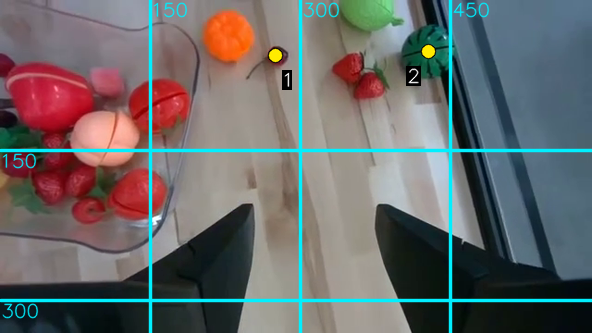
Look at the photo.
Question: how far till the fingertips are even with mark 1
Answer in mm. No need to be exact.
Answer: approximately 265 mm

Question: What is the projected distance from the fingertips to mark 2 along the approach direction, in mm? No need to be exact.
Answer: approximately 277 mm

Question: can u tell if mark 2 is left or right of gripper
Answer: right

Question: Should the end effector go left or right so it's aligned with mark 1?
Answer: left

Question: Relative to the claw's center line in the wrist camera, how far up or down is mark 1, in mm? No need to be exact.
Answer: 52 mm up

